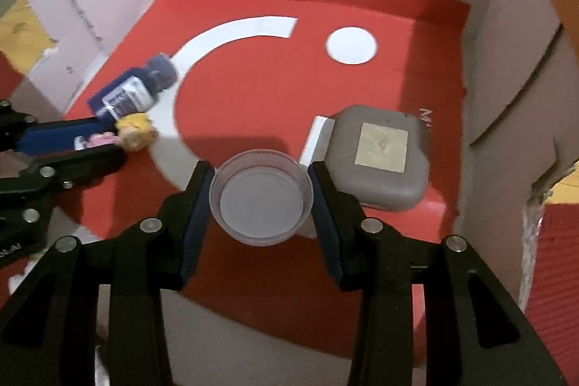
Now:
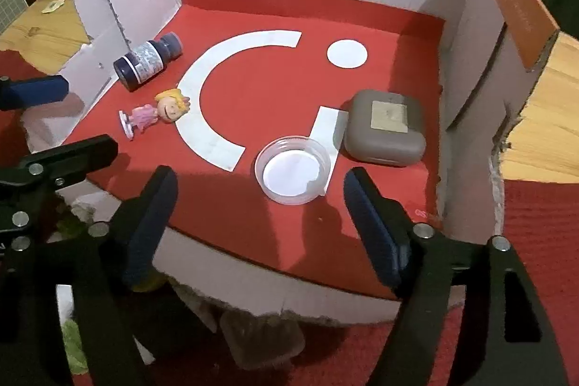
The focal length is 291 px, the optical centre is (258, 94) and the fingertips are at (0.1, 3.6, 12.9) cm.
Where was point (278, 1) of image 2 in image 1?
out of view
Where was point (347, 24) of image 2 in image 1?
[352, 8]
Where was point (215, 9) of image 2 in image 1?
out of view
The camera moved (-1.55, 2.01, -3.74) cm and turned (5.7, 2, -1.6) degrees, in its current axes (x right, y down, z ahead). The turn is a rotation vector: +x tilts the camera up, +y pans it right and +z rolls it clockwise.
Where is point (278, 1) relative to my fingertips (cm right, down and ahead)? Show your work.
In image 1: out of view, so can't triangulate
Depth ≈ 25.0 cm
Right of the camera ≈ 1.8 cm
Down from the camera ≈ -8.4 cm
Offset = (right, down, depth) − fingertips = (1.8, -8.4, 25.0) − (0.1, 3.6, 12.9) = (1.7, -12.0, 12.1) cm
Between the fingers? no
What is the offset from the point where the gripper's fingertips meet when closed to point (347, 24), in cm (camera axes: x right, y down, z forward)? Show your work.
In image 1: (352, 8)
Lens distortion: too large to triangulate
Depth ≈ 23.8 cm
Right of the camera ≈ 7.7 cm
Down from the camera ≈ -6.1 cm
Offset = (right, down, depth) − fingertips = (7.7, -6.1, 23.8) − (0.1, 3.6, 12.9) = (7.6, -9.7, 10.9) cm
Between the fingers? no
